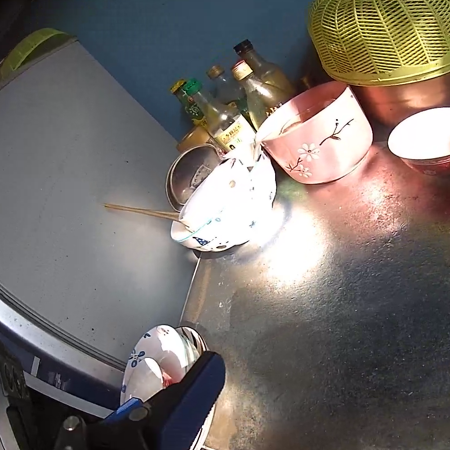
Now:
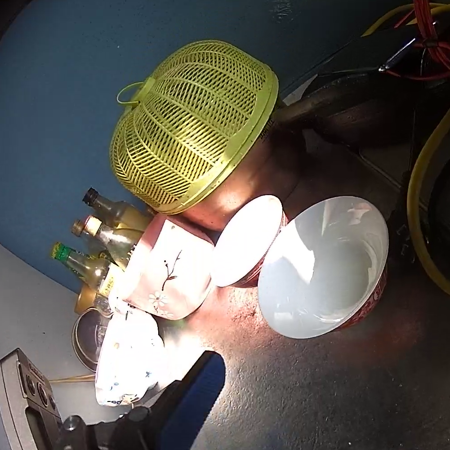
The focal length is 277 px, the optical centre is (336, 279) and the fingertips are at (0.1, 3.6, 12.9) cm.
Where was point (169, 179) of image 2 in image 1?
[384, 52]
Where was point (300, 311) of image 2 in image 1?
out of view
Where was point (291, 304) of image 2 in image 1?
out of view
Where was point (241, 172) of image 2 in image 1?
[440, 82]
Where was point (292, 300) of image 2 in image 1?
out of view
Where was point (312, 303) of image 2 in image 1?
out of view
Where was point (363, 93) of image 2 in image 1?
out of view
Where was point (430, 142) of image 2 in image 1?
out of view
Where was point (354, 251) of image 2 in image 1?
out of view
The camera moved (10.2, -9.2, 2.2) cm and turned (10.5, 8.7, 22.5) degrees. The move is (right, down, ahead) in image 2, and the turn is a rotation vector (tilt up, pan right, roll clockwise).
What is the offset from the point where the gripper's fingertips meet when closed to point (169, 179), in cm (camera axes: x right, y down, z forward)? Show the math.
Same point in image 1: (384, 52)
Lens distortion: too large to triangulate
Depth by eye ≈ 23.9 cm
Right of the camera ≈ -17.5 cm
Down from the camera ≈ -10.5 cm
From the fingertips = (right, down, depth) - fingertips = (-17.5, -10.5, 23.9) - (0.1, 3.6, 12.9) = (-17.6, -14.1, 11.0) cm
Would closing now pinch that exact spot? no
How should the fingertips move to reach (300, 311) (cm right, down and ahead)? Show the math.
Same point in image 1: out of view, so can't triangulate
Depth by eye ≈ 21.3 cm
Right of the camera = (x - centre x) × depth / focal length = (300 - 336) × 21.3 / 277 = -2.8 cm
Down from the camera = (y - centre y) × depth / focal length = (311 - 279) × 21.3 / 277 = 2.5 cm
From the fingertips = (right, down, depth) - fingertips = (-2.8, 2.5, 21.3) - (0.1, 3.6, 12.9) = (-2.9, -1.1, 8.4) cm
Would closing now pinch that exact spot? no
